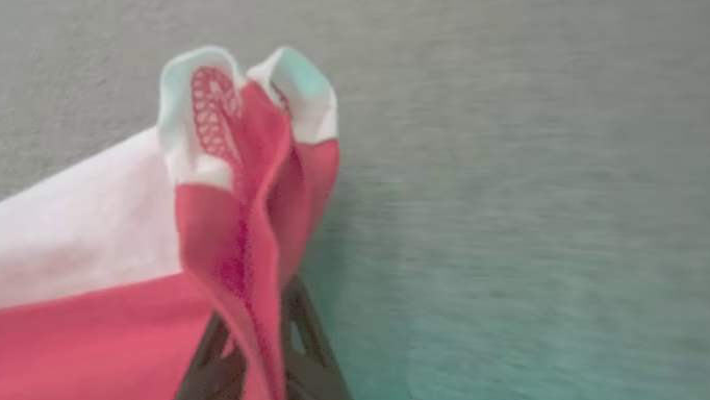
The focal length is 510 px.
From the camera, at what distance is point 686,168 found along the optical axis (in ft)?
0.39

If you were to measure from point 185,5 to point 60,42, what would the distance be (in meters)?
0.05

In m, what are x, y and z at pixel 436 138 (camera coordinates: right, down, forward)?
(0.019, -0.014, 0.130)

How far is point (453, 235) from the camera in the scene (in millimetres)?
119

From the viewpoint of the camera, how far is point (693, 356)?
104mm

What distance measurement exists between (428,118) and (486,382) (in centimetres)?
6.3

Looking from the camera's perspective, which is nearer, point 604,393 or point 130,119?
point 604,393

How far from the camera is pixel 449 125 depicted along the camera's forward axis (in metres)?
0.13

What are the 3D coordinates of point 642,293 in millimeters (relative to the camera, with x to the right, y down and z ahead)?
(55, 18, 109)

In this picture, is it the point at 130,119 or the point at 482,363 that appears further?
the point at 130,119

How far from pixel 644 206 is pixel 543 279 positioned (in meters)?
0.03

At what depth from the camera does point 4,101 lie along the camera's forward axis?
16.2cm

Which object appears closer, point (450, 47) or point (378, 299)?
point (378, 299)

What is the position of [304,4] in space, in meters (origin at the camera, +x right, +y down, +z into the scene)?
(-0.015, -0.057, 0.157)

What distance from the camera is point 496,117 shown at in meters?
0.13

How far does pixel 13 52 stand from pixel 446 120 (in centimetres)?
15.6

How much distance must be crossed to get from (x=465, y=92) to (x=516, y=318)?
0.184 ft

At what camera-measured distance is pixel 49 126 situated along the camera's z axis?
0.500 ft

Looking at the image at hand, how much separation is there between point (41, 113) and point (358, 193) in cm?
11.0

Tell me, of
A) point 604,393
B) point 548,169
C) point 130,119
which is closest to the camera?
point 604,393

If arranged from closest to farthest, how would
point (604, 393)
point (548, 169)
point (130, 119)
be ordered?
point (604, 393), point (548, 169), point (130, 119)

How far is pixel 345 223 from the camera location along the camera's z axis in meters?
0.12

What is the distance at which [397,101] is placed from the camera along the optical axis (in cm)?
13.6
